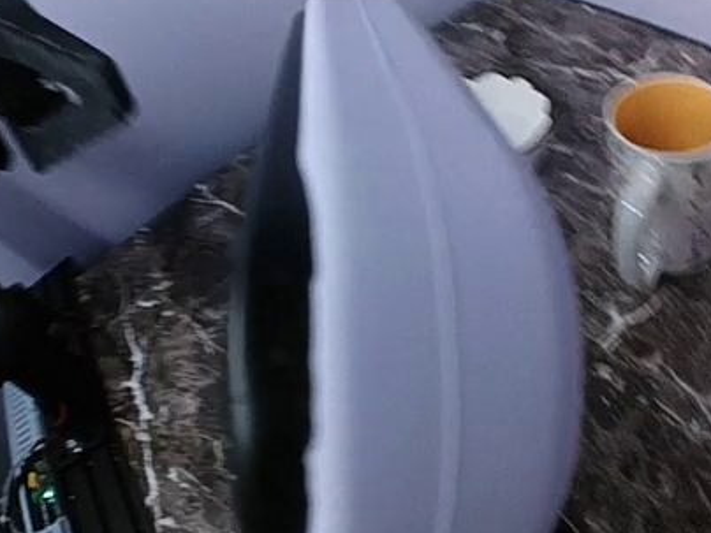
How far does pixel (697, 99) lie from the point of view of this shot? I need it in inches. 14 inches
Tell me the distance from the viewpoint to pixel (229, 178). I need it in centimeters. 68 centimeters
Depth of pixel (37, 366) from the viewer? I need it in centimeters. 50 centimeters
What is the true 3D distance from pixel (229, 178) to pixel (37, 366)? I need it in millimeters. 307 millimeters
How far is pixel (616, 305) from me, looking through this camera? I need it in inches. 16 inches
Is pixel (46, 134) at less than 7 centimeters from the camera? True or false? false
